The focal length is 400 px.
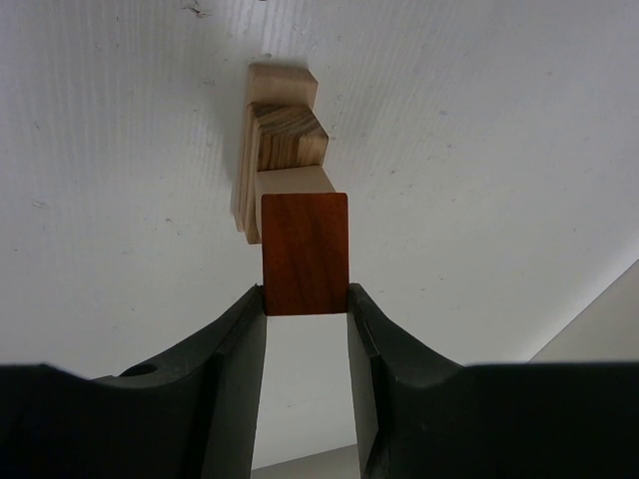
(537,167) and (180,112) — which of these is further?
(537,167)

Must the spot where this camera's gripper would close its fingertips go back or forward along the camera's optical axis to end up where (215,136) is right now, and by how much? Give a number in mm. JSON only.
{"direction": "forward", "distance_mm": 47}

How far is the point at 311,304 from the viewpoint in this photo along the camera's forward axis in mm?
137

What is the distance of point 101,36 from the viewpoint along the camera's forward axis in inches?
6.01

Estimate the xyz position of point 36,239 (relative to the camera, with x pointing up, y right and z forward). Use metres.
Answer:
(0.002, -0.149, 0.204)

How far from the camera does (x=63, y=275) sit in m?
0.225

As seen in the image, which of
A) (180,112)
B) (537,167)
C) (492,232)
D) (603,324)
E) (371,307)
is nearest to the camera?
(371,307)

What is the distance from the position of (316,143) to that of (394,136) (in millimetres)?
82

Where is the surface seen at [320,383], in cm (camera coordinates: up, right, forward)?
(-15.3, 0.0, 42.6)

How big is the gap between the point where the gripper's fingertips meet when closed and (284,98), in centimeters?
9.0

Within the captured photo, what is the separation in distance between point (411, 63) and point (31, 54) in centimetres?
16.7

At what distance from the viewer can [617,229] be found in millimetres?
394

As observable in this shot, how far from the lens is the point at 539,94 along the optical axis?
24.1 cm

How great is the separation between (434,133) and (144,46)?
0.530 ft

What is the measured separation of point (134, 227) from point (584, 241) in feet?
1.331

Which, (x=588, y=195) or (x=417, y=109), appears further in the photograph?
(x=588, y=195)

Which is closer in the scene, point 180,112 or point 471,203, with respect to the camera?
point 180,112

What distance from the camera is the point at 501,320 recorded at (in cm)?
46.1

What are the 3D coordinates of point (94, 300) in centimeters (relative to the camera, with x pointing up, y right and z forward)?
(-3.7, -14.2, 24.5)

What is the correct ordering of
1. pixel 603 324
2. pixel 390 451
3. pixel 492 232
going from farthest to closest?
pixel 603 324 → pixel 492 232 → pixel 390 451

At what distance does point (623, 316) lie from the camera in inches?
18.80

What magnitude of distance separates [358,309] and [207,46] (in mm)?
131

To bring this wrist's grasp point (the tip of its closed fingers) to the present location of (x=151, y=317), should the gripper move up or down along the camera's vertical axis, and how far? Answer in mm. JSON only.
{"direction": "down", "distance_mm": 33}

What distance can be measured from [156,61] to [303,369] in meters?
0.307

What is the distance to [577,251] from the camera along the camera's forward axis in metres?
0.401

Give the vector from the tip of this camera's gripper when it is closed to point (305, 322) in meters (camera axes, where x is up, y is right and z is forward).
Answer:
(-0.049, -0.009, 0.186)

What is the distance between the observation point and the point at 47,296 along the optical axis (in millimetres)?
232
